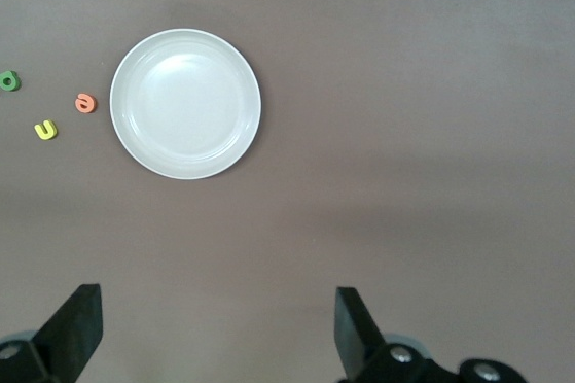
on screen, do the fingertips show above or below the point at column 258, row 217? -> below
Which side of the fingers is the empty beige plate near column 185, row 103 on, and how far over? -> left 0.071 m
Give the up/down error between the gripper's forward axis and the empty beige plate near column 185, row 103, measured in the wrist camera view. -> up 0.080 m
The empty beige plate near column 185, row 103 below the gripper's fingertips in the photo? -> no
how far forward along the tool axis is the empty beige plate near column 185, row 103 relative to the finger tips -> approx. 0.394 m
